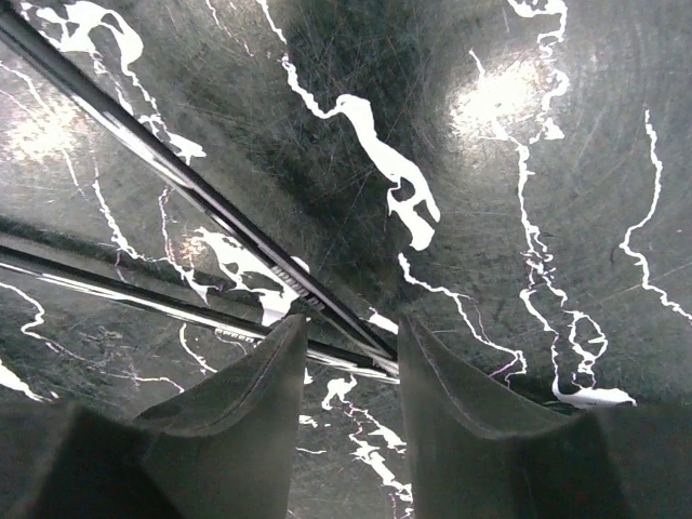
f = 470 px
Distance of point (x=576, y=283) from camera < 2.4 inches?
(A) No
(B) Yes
A
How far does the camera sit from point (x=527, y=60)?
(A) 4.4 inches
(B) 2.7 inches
A
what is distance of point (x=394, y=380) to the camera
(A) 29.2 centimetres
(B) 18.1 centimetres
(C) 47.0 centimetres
B
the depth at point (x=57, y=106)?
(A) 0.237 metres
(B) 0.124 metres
B
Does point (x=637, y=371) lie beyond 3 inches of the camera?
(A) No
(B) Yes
B
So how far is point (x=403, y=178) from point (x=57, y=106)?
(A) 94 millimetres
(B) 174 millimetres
A
